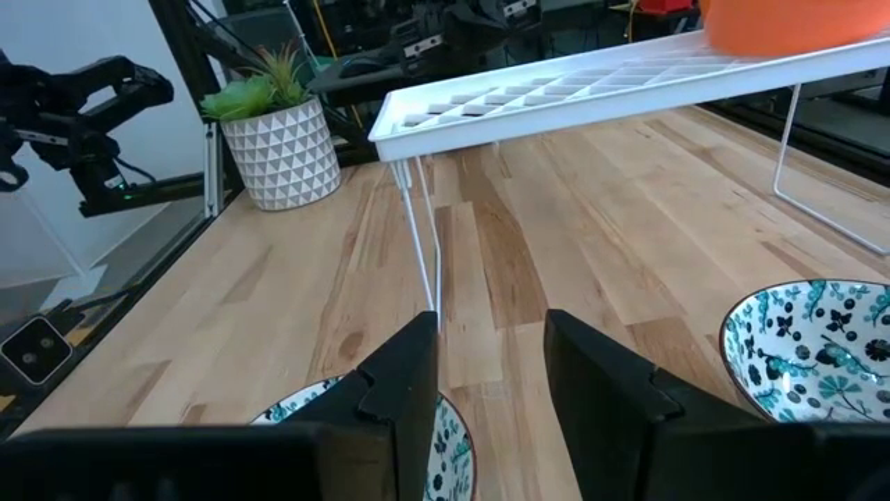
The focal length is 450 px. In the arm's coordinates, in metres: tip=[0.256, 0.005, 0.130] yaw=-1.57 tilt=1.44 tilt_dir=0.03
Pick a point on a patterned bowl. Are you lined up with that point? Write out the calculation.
Patterned bowl: at (804, 333)
Going straight down, the gripper lands: below the picture
Error right in the picture ≈ 0.154 m
Error up in the picture ≈ 0.097 m
Picture right, in the arm's axes = (cos(yaw), sin(yaw)) = (cos(-1.57), sin(-1.57)) = (0.001, -1.000)
Picture up, in the arm's axes = (-sin(yaw), cos(yaw)) = (1.000, 0.001)
Move = error right * picture right + error up * picture up = 0.154 * (0.001, -1.000) + 0.097 * (1.000, 0.001) = (0.097, -0.154) m
Target = tip + move = (0.256, 0.005) + (0.097, -0.154) = (0.353, -0.149) m
Length of the move = sqrt(0.097^2 + (-0.154)^2) = 0.182 m
Lined up (within 0.02 m)? 0.182 >= 0.02, so no
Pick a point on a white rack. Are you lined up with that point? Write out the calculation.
White rack: at (598, 92)
Going straight down, the gripper lands: below the picture
Error right in the picture ≈ 0.082 m
Error up in the picture ≈ 0.200 m
Picture right, in the arm's axes = (cos(yaw), sin(yaw)) = (cos(-1.57), sin(-1.57)) = (0.001, -1.000)
Picture up, in the arm's axes = (-sin(yaw), cos(yaw)) = (1.000, 0.001)
Move = error right * picture right + error up * picture up = 0.082 * (0.001, -1.000) + 0.200 * (1.000, 0.001) = (0.200, -0.082) m
Target = tip + move = (0.256, 0.005) + (0.200, -0.082) = (0.456, -0.077) m
Length of the move = sqrt(0.200^2 + (-0.082)^2) = 0.216 m
Lined up (within 0.02 m)? 0.216 >= 0.02, so no
